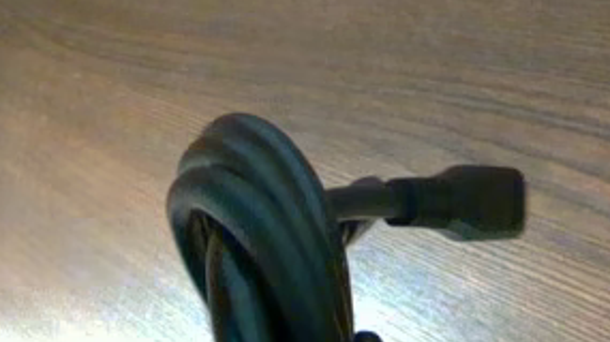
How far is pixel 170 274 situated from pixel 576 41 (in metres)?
0.251

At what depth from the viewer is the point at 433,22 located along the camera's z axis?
262mm

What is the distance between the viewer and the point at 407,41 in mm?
271

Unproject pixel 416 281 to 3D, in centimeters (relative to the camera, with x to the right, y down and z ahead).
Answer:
(4.2, 4.1, 26.3)

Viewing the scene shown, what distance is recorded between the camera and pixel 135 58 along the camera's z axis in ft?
1.403

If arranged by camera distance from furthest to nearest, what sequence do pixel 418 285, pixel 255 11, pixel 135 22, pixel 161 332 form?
pixel 135 22 → pixel 161 332 → pixel 255 11 → pixel 418 285

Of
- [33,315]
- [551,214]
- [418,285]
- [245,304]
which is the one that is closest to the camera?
[245,304]

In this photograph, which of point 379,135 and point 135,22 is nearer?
point 379,135

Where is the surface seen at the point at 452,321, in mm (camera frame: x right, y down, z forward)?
(53, 53, 250)

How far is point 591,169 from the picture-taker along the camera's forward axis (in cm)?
21.5

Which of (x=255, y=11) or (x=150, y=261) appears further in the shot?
(x=150, y=261)

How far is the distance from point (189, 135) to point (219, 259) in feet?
0.971

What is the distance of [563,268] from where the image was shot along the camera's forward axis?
0.722 feet

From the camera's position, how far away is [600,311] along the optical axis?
21.1 cm

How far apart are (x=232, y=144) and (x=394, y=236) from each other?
183mm

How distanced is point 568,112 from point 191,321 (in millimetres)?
226

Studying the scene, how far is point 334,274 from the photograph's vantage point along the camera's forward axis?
87mm

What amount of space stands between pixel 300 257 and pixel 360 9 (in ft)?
0.724

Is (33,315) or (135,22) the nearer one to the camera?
(135,22)

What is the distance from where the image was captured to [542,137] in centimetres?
22.7

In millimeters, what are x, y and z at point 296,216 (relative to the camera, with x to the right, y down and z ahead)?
(-1, 6, 88)

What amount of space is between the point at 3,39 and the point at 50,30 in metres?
0.099

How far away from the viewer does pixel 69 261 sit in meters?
0.474
